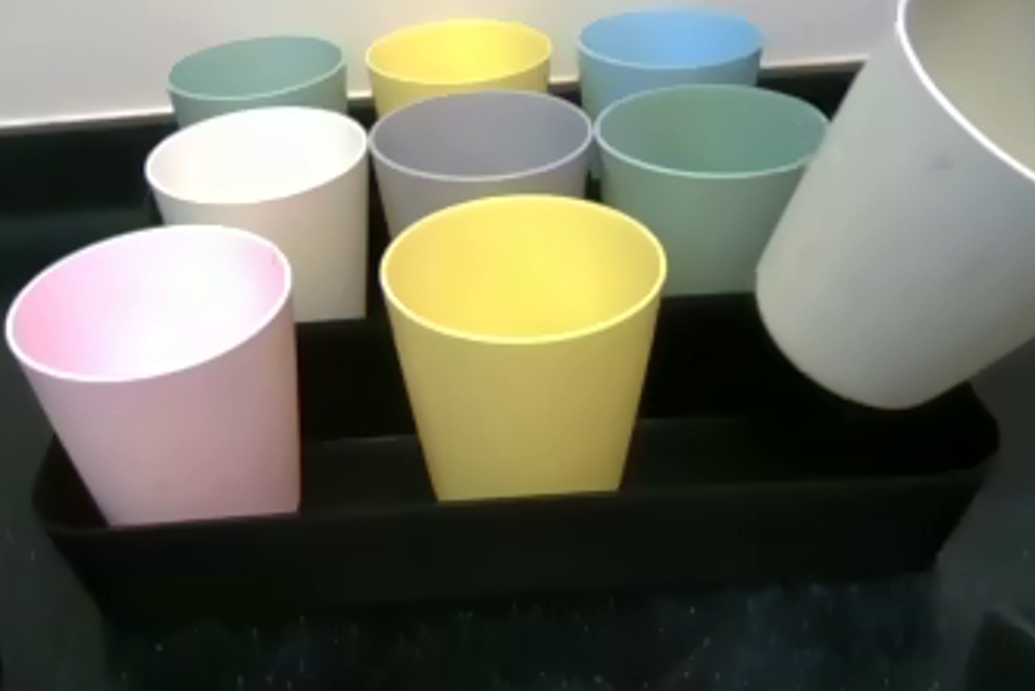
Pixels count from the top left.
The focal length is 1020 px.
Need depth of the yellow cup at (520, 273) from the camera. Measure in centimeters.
31.6 centimeters

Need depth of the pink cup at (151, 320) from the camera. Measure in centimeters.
31.9 centimeters

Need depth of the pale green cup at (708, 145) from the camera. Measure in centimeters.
39.9 centimeters

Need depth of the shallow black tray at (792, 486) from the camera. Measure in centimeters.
27.1 centimeters

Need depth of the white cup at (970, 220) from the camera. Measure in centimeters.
20.0 centimeters

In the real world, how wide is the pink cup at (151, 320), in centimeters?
7.0 centimeters

